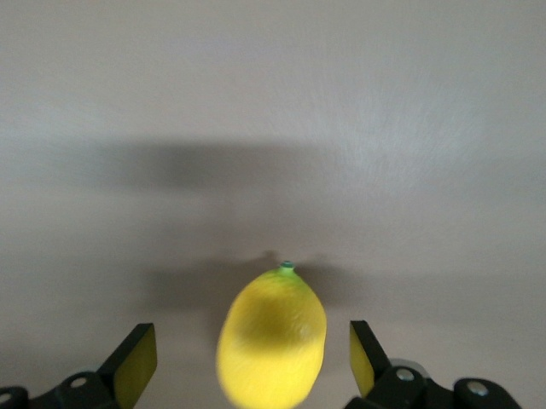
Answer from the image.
[request] Before approaching the lemon, how far must I move horizontally and vertically to be lined up?
[reply] 0.8 cm right / 1.3 cm down
[request] Checking: how far is the lemon from my camera right now?
[reply] About 16.3 cm
